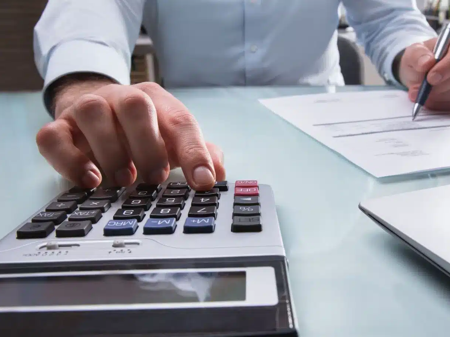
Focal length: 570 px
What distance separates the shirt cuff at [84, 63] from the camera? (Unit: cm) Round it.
It's about 55 centimetres away.
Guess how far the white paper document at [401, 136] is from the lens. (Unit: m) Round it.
I'd say 0.51 metres.
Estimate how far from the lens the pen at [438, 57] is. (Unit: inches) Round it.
Looks like 24 inches.
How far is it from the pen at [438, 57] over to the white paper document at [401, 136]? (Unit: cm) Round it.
Straight line: 16 centimetres.
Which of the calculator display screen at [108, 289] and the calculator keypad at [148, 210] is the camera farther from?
Probably the calculator keypad.
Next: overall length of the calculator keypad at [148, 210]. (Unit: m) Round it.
Somewhere around 0.14 metres.
